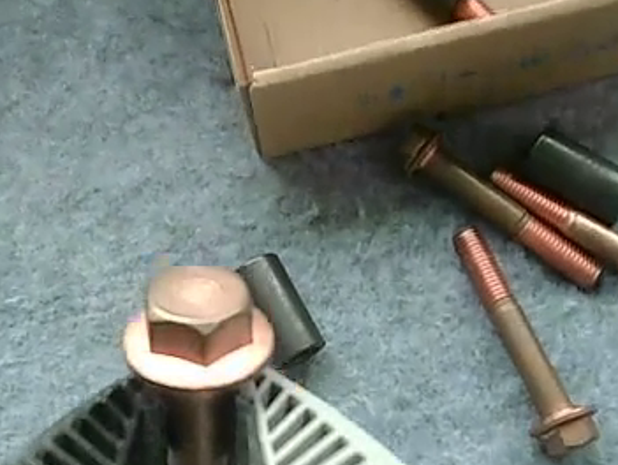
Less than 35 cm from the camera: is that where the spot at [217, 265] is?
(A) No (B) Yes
B
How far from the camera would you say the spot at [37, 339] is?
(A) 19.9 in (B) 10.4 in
B
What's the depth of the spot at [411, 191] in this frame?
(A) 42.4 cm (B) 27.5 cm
B
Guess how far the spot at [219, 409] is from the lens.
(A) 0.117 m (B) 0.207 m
A
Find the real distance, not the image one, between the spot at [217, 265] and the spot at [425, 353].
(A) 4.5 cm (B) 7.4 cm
B
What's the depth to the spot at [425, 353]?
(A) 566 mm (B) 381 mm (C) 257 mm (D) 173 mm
C
